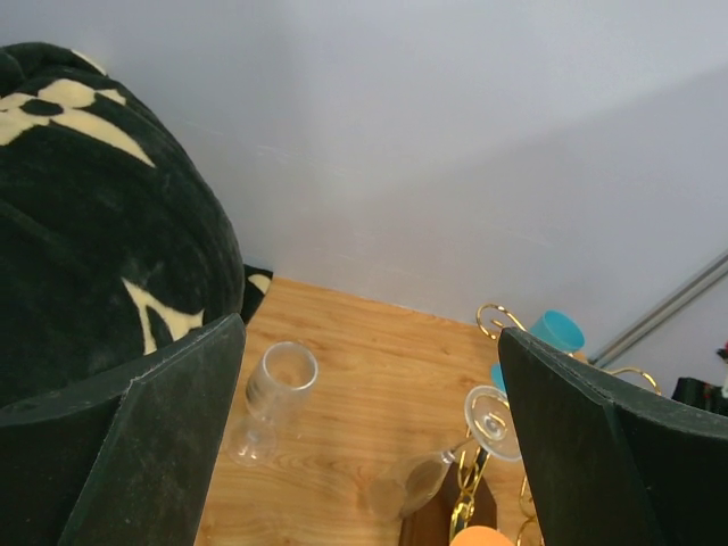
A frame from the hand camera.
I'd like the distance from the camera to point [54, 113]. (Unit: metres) ~0.394 m
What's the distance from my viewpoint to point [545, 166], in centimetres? ~67.9 cm
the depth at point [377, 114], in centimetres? ~60.0 cm
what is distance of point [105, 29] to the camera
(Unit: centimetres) ~50.2 cm
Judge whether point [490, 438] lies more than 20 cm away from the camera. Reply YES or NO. YES
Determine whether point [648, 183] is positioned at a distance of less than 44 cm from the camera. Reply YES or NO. NO
